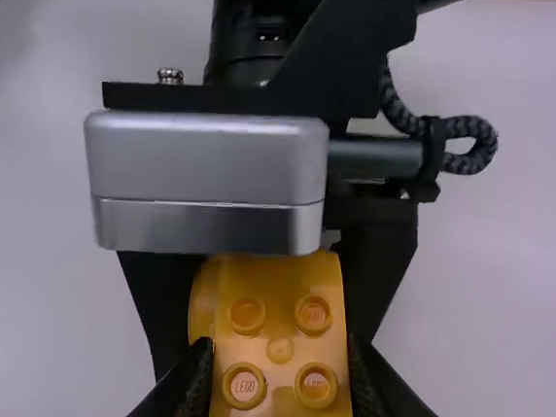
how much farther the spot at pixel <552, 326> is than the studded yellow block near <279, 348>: 0.085m
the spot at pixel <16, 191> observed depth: 0.211m
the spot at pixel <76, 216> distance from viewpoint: 0.203m
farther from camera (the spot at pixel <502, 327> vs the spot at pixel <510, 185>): the spot at pixel <510, 185>
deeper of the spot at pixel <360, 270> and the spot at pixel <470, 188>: the spot at pixel <470, 188>
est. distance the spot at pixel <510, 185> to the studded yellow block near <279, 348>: 0.192m
